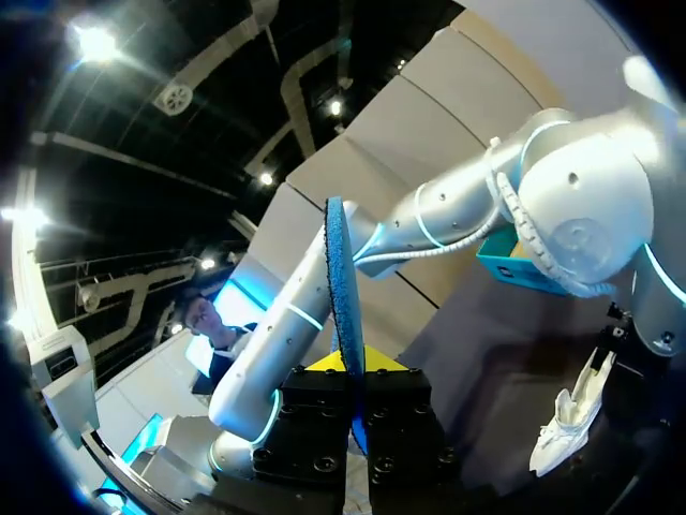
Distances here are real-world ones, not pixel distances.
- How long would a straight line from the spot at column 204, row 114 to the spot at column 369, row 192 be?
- 3.56m
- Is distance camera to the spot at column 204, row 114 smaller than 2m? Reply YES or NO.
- NO
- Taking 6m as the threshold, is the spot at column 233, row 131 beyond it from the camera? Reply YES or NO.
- NO
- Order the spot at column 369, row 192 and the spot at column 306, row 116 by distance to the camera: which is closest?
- The spot at column 369, row 192
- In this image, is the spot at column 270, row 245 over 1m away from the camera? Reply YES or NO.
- YES
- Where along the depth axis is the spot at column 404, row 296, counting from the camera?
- 1.76m
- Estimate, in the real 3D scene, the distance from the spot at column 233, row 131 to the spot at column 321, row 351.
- 4.41m
